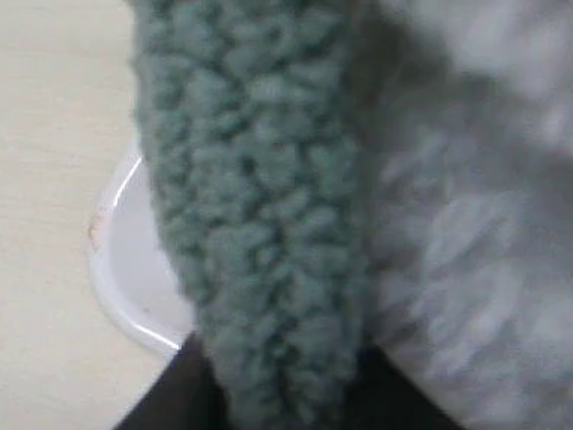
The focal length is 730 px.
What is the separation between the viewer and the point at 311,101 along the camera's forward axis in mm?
91

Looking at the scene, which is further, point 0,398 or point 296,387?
point 0,398

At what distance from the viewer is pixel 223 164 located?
9.4cm

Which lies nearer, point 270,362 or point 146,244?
point 270,362

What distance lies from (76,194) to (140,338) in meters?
0.050

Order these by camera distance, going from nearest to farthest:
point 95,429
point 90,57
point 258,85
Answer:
point 258,85, point 95,429, point 90,57

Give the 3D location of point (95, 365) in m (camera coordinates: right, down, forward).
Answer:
(-0.050, 0.040, 0.191)

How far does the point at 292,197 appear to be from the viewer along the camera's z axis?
0.306ft

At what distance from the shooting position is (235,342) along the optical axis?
0.311ft

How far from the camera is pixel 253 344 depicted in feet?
0.310

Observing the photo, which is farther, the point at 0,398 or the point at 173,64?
the point at 0,398

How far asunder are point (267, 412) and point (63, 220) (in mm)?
130

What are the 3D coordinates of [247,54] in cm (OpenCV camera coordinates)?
(-0.5, -2.0, 9.1)

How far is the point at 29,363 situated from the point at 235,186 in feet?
0.421

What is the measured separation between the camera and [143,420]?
3.37 inches

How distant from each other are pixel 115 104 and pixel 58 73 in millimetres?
24

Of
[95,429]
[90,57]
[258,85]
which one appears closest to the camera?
[258,85]

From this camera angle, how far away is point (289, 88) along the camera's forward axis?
0.298ft

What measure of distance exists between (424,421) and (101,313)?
5.07 inches

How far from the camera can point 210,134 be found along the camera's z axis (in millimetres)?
93

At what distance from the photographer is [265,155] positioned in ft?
0.304

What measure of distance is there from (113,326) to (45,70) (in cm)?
8.7

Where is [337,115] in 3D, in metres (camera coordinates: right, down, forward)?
(0.006, -0.013, 0.093)
